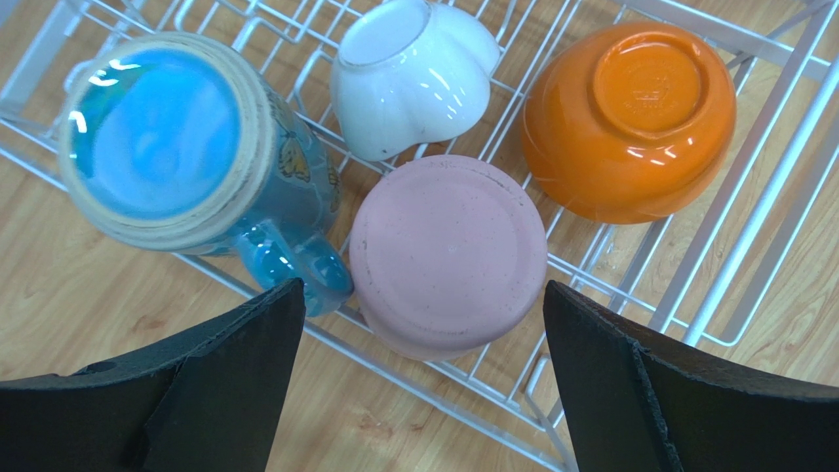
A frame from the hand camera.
Would sliding the blue patterned mug leftward in the image start closing the horizontal gap to the pink cup at (448, 251)?
A: no
B: yes
=> A
Which sideways error, left or right from the camera's view, does the blue patterned mug have when the gripper is the reference?
A: left
B: right
=> A
If the photo were rotated a quarter turn counterclockwise, would the orange bowl at (630, 118) end up nearer the top or bottom?
A: bottom
B: top
=> B
If a portrait-mode effect kept the foreground crisp and blurred the background, which of the small white cup at (409, 74) or the pink cup at (448, 251) would end up sharper?
A: the small white cup
B: the pink cup
=> B
Sweeping upward from the bottom border of the picture, would the pink cup at (448, 251) be reached after the blue patterned mug?
A: no
B: yes
=> A
